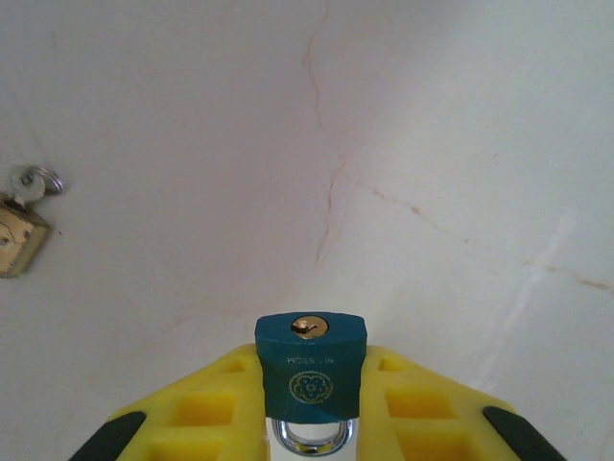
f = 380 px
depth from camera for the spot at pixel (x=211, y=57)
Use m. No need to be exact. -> 0.16 m
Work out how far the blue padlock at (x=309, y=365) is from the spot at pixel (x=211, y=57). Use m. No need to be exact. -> 0.13 m
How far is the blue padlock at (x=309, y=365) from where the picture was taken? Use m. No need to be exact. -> 0.08 m
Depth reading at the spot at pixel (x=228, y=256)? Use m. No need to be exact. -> 0.16 m
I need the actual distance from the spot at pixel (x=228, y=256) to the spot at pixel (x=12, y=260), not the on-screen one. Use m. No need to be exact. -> 0.09 m
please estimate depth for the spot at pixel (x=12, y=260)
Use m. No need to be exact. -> 0.15 m
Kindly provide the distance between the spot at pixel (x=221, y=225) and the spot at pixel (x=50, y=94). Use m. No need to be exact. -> 0.10 m
